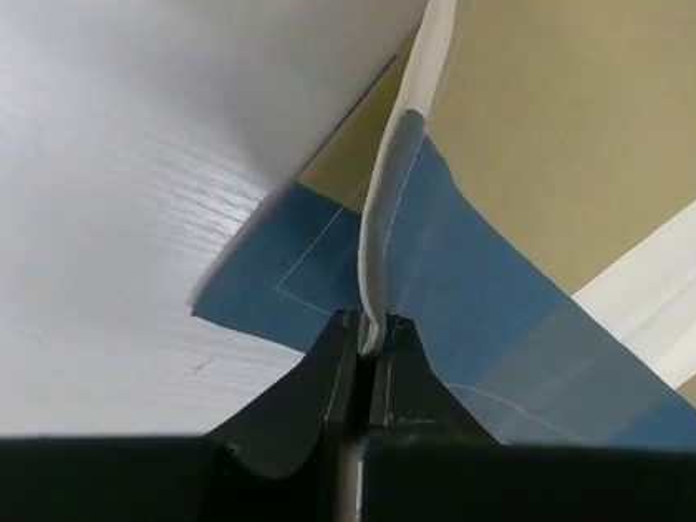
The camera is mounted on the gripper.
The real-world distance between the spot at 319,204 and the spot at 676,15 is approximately 0.13 m.
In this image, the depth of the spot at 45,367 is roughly 0.21 m.
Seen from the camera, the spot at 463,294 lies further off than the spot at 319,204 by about 0.05 m.
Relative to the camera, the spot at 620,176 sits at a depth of 0.24 m.
